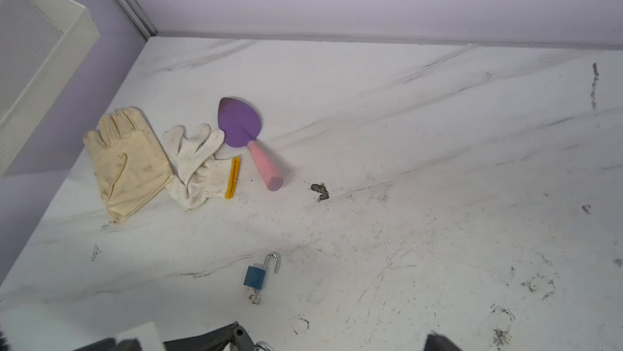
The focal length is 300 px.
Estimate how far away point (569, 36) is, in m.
0.419
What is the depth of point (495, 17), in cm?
43.4
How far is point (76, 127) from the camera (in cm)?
64.9
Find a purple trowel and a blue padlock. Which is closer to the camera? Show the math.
Purple trowel: at (238, 116), depth ≈ 52.7 cm
Blue padlock: at (255, 274), depth ≈ 40.2 cm
Compare the depths: 40.2 < 52.7
Closer: blue padlock
